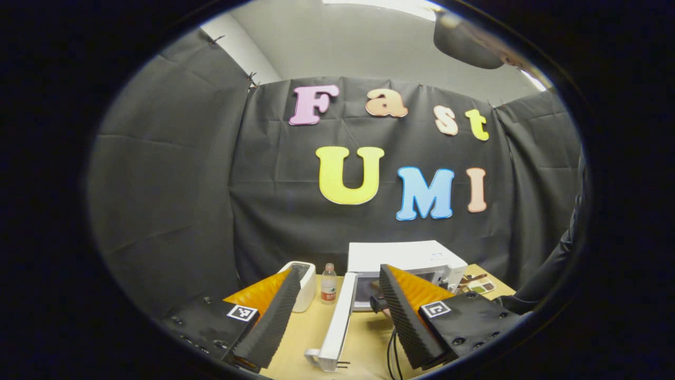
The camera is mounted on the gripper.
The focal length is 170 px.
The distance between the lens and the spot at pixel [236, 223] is 80.2 cm.
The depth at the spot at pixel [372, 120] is 86.1 cm.
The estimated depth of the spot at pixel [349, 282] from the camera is 41.5 cm.
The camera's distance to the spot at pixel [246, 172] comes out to 80.7 cm.
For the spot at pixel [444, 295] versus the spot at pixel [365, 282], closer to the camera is the spot at pixel [444, 295].
